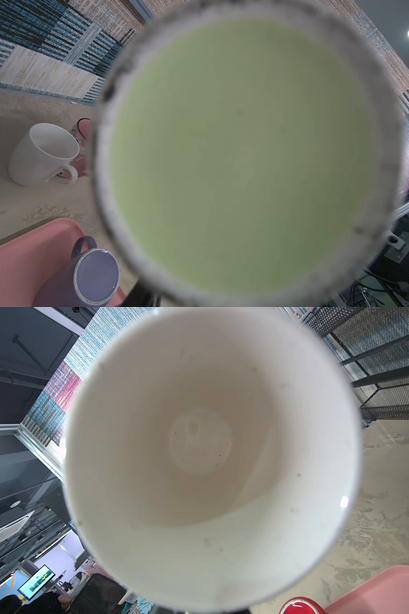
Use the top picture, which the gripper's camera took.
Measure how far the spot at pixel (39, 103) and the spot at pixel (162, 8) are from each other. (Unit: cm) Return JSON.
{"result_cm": 47.4}

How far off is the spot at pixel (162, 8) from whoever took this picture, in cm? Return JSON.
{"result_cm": 59.3}

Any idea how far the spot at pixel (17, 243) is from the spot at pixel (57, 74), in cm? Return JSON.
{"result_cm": 45.6}

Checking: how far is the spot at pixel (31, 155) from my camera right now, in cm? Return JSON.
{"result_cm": 30.3}

